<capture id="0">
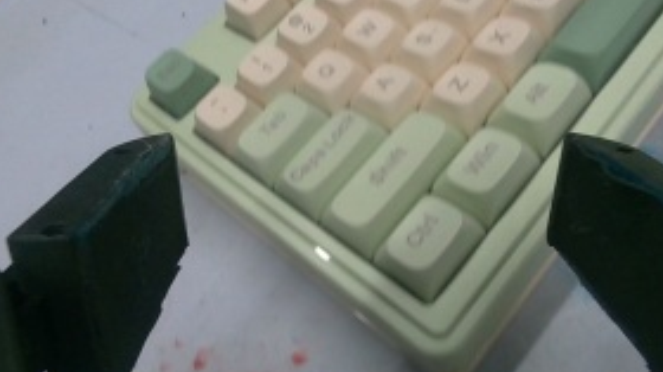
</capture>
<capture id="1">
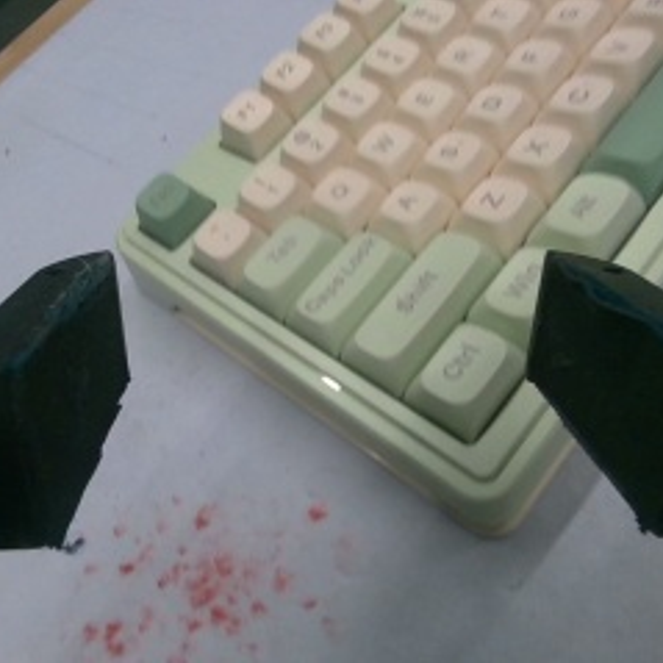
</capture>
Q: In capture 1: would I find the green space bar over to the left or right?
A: right
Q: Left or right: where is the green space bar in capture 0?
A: right
